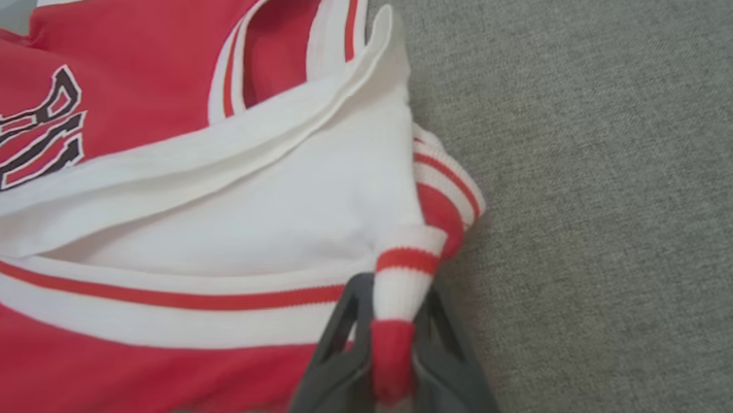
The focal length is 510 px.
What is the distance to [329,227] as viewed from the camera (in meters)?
0.123

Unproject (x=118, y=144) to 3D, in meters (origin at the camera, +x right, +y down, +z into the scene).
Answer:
(-0.088, -0.022, 0.189)

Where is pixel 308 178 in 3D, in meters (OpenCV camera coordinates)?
(-0.015, -0.007, 0.133)

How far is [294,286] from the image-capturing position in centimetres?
12.3

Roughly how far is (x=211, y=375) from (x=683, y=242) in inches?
4.62

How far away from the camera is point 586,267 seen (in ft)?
0.388

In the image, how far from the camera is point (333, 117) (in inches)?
5.48

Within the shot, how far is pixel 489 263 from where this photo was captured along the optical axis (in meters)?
0.127

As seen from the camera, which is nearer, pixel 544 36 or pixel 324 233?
pixel 324 233

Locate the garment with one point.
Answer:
[62, 124]

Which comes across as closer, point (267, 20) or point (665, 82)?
point (665, 82)

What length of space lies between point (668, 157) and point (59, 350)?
0.556 ft

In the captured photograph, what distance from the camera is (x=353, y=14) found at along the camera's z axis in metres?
0.187

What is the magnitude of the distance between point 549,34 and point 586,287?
8.7 cm

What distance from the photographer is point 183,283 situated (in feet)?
0.437

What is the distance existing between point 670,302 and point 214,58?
17.2cm

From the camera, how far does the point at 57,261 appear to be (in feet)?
0.488

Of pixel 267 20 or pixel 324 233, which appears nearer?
pixel 324 233
